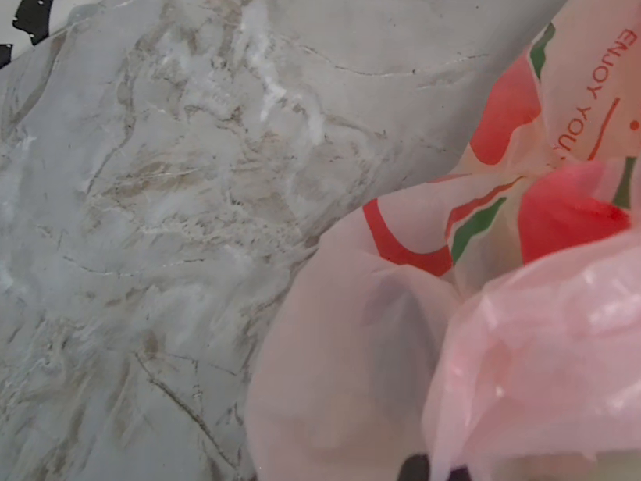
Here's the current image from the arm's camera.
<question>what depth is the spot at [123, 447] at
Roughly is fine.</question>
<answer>309 millimeters</answer>
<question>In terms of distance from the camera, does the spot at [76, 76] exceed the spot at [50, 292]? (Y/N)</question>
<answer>Y</answer>
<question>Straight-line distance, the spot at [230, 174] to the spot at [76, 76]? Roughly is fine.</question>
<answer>179 millimeters</answer>
